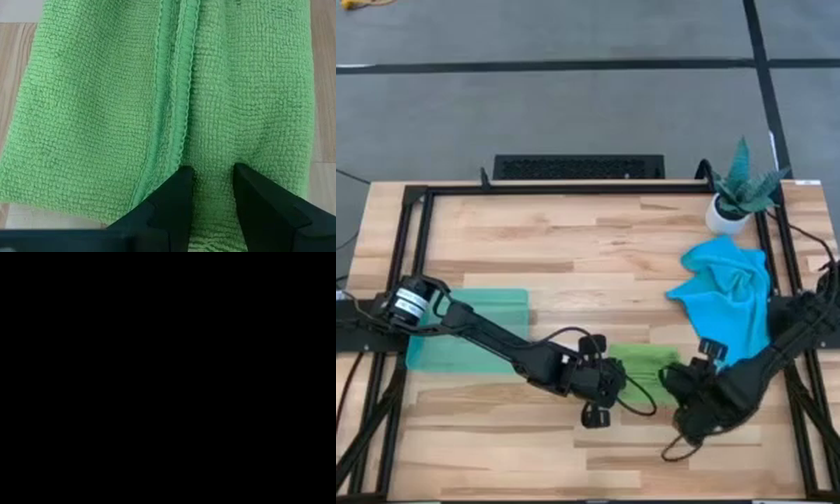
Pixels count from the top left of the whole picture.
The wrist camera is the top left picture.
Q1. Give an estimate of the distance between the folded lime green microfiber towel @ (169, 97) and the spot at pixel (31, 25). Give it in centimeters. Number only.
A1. 8.4

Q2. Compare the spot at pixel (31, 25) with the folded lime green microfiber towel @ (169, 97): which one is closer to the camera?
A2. folded lime green microfiber towel @ (169, 97)

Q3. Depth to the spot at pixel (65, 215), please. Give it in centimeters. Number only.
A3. 11.0

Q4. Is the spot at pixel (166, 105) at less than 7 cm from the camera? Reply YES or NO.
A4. NO

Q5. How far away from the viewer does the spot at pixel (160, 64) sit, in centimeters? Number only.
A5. 11.3

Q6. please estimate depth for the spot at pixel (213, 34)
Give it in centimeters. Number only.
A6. 10.7

